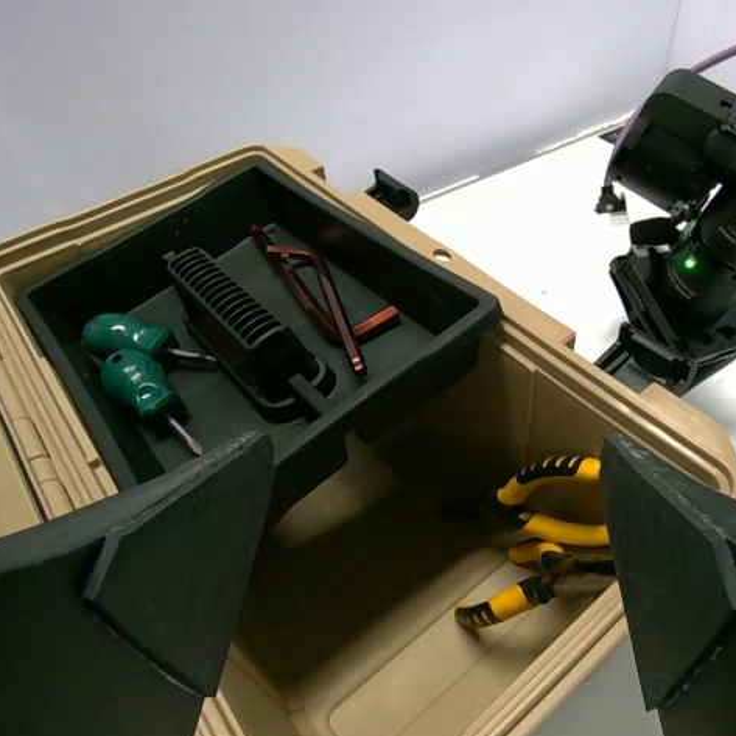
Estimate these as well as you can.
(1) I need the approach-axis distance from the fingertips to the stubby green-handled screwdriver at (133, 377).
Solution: About 146 millimeters
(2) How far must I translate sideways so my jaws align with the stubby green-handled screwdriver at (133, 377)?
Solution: 187 millimeters left
